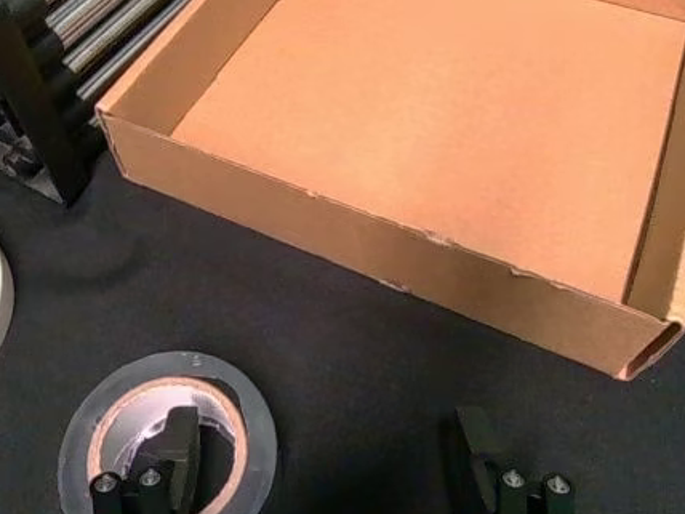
The segment joining the silver tape near (253, 426) and point (295, 423) has a length of 0.7 in.
As the crow flies, point (533, 468) to point (50, 117) is 7.7 in.
The real-world distance between point (661, 0) and point (412, 36) is approximately 4.7 in.
Between point (661, 0) and point (533, 468), the more distant from the lens is point (661, 0).
The distance between the lens and point (50, 117) is 8.4 in.
